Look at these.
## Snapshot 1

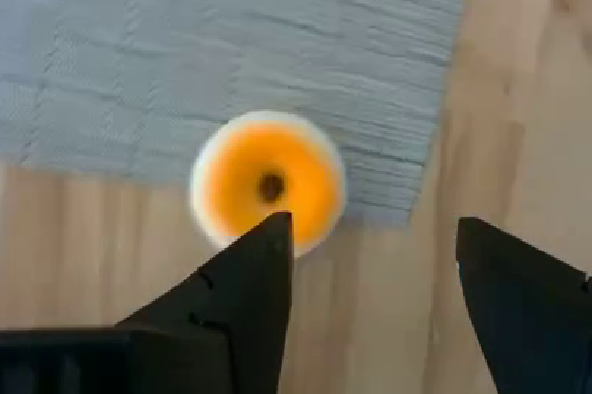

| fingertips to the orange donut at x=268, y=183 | 6.8 cm. |
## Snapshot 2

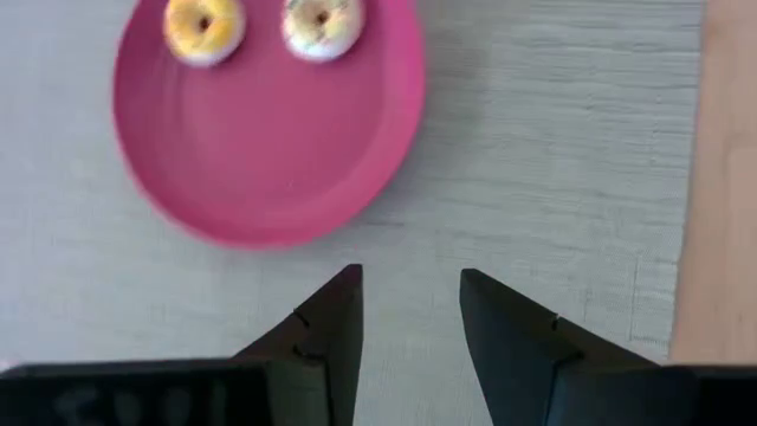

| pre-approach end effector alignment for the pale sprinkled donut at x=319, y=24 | Left: 4.9 cm, up: 8.8 cm. |
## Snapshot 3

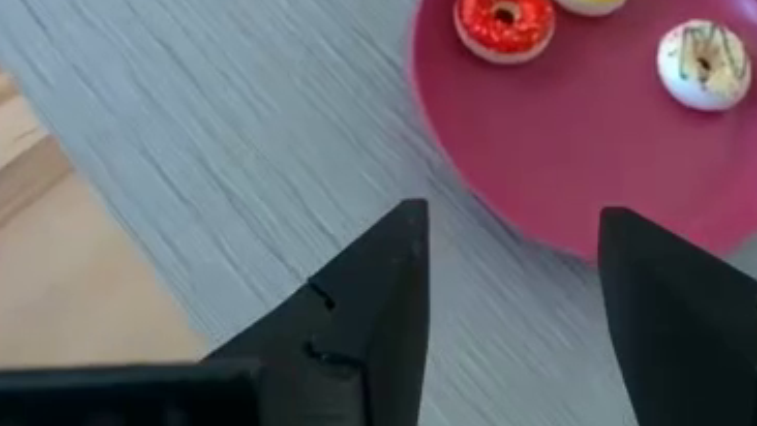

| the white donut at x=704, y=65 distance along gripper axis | 23.9 cm. |
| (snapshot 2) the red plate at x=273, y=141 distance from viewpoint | 25.1 cm. |
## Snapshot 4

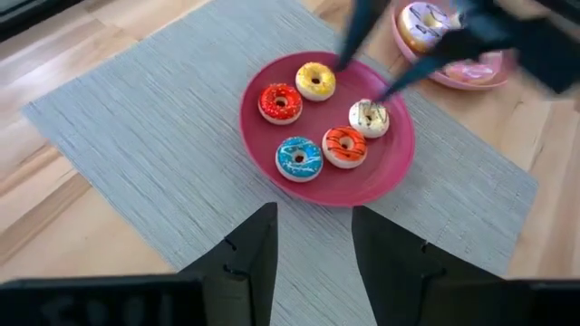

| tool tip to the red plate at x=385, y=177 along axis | 20.9 cm. |
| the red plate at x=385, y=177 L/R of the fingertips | Right. |
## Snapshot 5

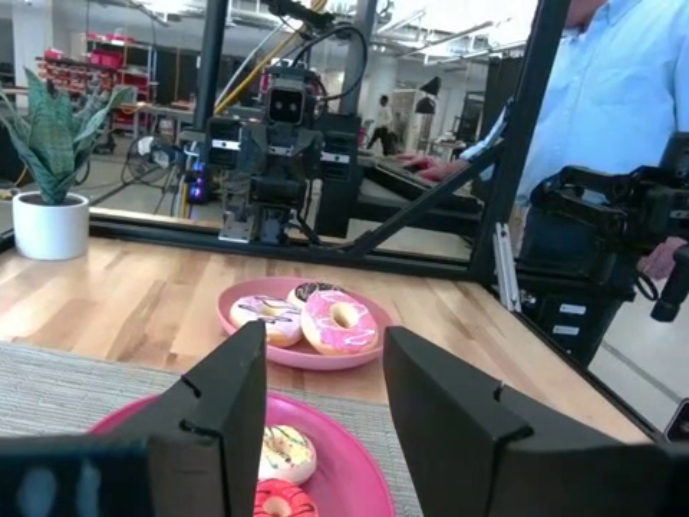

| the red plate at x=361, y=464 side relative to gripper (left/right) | Right. |
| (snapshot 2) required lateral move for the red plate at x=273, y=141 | Left. |
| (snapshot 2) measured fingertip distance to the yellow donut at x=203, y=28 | 23.6 cm. |
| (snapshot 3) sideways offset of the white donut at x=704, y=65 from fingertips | Right: 11.4 cm. |
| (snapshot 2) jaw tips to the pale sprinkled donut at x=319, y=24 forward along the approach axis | 16.6 cm. |
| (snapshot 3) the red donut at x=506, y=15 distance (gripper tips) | 25.0 cm. |
